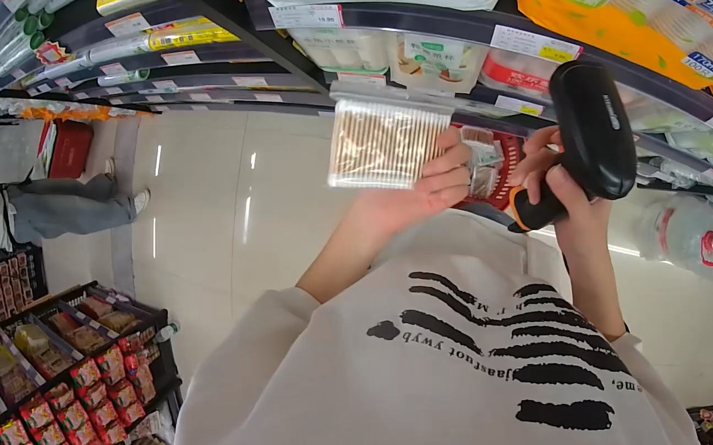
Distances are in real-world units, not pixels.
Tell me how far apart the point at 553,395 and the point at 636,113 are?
54.6 cm

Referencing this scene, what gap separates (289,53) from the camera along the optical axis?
1.718 feet

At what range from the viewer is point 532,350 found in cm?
22.7

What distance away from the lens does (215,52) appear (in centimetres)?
56.4

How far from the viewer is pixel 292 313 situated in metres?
0.35

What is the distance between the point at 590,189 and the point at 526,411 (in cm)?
16.4

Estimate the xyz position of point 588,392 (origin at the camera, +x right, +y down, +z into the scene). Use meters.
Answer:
(0.159, 0.121, 0.175)

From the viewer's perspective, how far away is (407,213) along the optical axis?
334mm

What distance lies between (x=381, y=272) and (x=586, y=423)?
0.24 m

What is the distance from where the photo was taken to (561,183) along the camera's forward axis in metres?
0.20

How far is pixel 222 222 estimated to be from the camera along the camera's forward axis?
1499 mm

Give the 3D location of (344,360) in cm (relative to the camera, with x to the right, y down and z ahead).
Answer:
(-1.2, 10.0, 23.4)

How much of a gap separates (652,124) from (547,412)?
0.57m

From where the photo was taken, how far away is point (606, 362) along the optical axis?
0.19 meters

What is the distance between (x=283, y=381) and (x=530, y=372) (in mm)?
182

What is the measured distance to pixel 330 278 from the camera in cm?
36.1

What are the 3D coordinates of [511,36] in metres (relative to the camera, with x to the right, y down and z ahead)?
(0.159, -0.208, 0.303)
